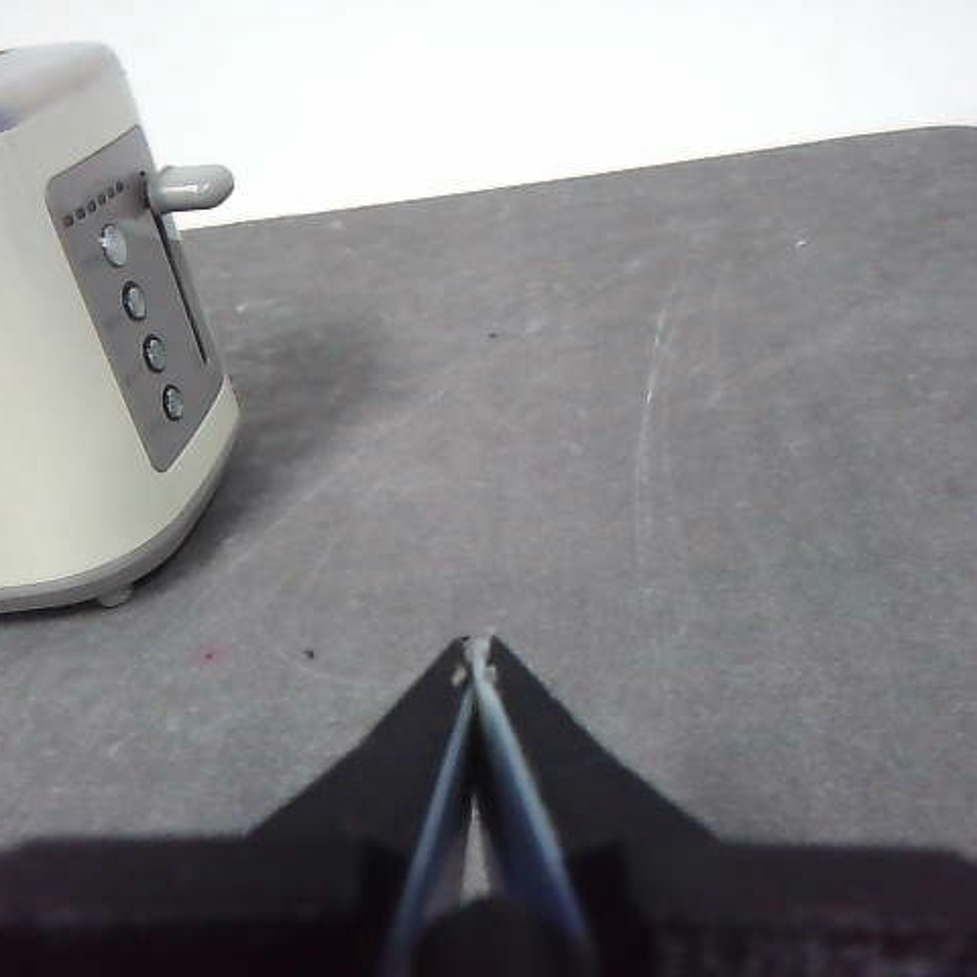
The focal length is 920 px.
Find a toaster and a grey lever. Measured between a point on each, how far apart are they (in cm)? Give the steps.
Toaster: at (27, 408), depth ≈ 30.4 cm
Grey lever: at (182, 188), depth ≈ 34.3 cm
Offset across the image ≈ 9.3 cm
Depth offset = 34.3 - 30.4 = 3.9 cm
Total distance = sqrt(offset across the image^2 + depth offset^2) = sqrt(9.3^2 + 3.9^2) = 10.1 cm
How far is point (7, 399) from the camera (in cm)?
30.0
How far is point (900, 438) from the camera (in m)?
0.376
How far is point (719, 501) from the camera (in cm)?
36.0
